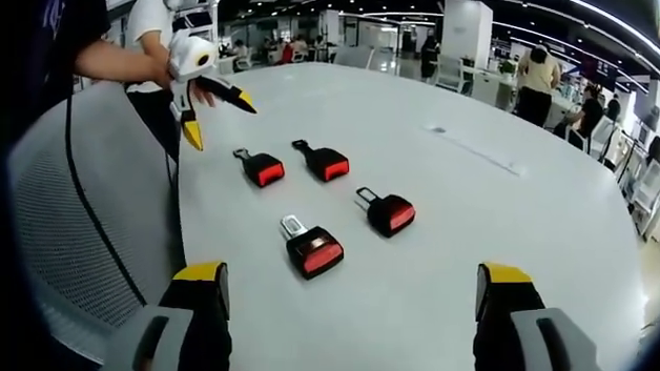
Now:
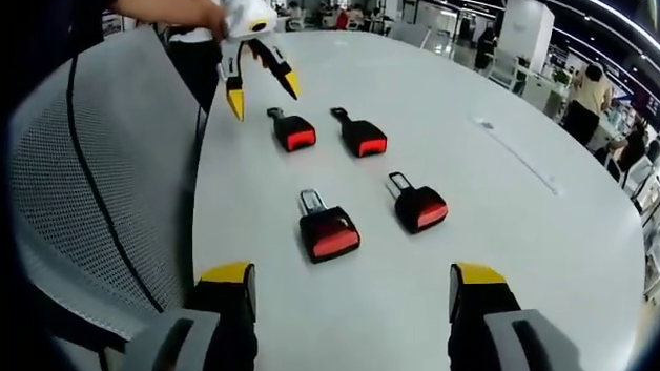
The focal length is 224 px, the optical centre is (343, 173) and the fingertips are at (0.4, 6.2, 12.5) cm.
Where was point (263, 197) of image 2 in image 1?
[247, 230]
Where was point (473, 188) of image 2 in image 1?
[435, 188]
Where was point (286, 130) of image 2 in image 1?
[255, 168]
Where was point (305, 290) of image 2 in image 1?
[302, 305]
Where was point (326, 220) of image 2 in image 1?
[309, 239]
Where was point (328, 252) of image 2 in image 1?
[317, 266]
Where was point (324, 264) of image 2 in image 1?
[316, 279]
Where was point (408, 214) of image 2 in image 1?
[380, 222]
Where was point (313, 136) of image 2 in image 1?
[281, 169]
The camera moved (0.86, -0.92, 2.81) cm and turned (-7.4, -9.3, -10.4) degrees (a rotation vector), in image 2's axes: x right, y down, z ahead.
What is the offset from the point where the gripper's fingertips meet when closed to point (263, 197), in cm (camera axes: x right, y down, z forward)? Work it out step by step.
In image 1: (247, 230)
Lens distortion: too large to triangulate
Estimated depth ~ 26.2 cm
Right of the camera ~ -9.9 cm
Down from the camera ~ 3.0 cm
From the fingertips = (right, down, depth) - fingertips = (-9.9, 3.0, 26.2) - (0.4, 6.2, 12.5) = (-10.3, -3.2, 13.7) cm
Between the fingers? no
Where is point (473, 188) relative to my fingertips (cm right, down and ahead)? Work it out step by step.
In image 1: (435, 188)
Lens distortion: too large to triangulate
Estimated depth ~ 30.3 cm
Right of the camera ~ 20.0 cm
Down from the camera ~ 2.4 cm
From the fingertips = (right, down, depth) - fingertips = (20.0, 2.4, 30.3) - (0.4, 6.2, 12.5) = (19.6, -3.8, 17.8) cm
Between the fingers? no
